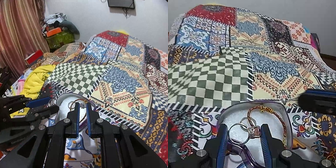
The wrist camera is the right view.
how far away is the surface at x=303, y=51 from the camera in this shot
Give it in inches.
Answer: 24.0
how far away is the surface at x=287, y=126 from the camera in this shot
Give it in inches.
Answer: 6.8
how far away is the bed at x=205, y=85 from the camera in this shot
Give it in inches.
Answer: 8.0
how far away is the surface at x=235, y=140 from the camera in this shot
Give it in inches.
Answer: 5.9
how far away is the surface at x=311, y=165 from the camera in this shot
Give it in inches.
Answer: 2.6
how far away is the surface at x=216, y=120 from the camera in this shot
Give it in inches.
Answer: 7.2
